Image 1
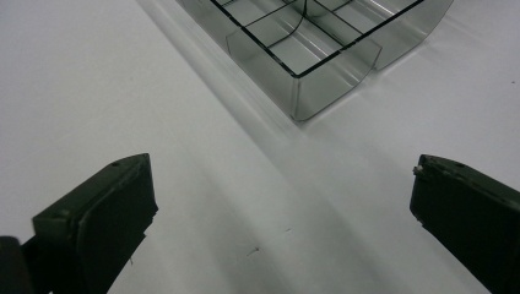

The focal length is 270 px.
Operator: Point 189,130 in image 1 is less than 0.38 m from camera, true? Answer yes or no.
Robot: yes
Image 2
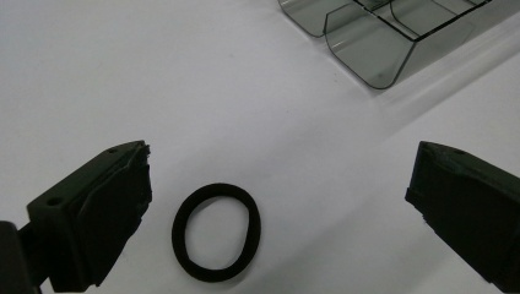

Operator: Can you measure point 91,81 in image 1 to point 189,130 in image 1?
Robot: 0.084 m
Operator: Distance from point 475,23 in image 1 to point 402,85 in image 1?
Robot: 0.079 m
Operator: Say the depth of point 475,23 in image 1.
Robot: 0.182 m
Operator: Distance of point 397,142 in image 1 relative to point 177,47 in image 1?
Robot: 0.156 m
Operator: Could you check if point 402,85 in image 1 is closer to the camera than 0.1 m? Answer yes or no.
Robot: no
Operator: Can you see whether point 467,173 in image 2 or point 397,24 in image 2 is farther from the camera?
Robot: point 397,24 in image 2
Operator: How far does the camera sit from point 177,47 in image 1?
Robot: 0.188 m
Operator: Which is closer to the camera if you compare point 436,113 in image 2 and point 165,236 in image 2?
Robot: point 165,236 in image 2
